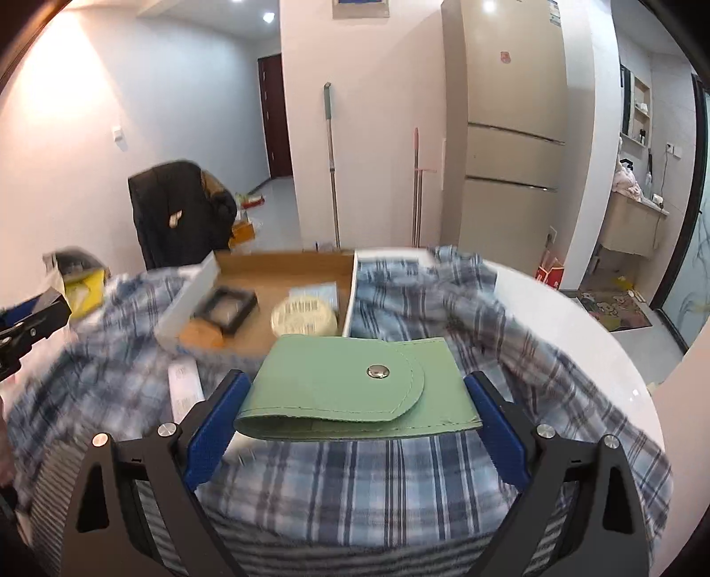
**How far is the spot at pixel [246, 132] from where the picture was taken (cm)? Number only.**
306

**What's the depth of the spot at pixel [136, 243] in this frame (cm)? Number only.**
156

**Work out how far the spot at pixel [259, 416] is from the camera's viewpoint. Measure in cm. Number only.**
9

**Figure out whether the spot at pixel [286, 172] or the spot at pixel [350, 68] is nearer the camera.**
spot at pixel [350, 68]

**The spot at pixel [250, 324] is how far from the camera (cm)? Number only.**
33

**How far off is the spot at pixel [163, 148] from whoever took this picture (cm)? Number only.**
167

